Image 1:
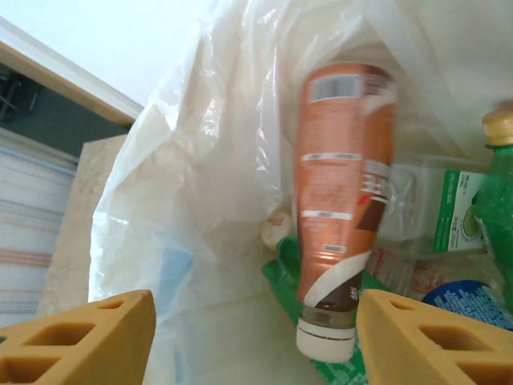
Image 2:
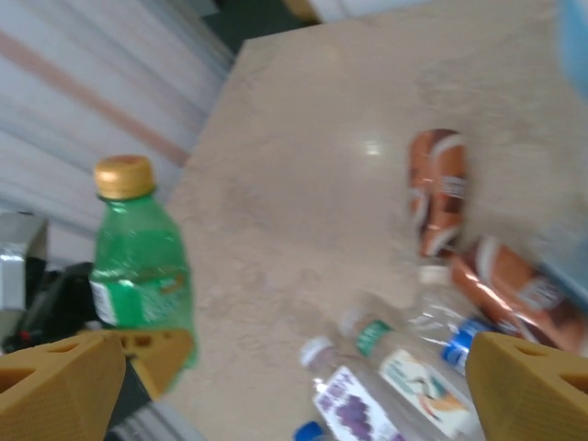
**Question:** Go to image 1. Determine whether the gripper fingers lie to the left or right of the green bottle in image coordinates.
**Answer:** left

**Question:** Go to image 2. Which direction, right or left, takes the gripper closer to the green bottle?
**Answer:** left

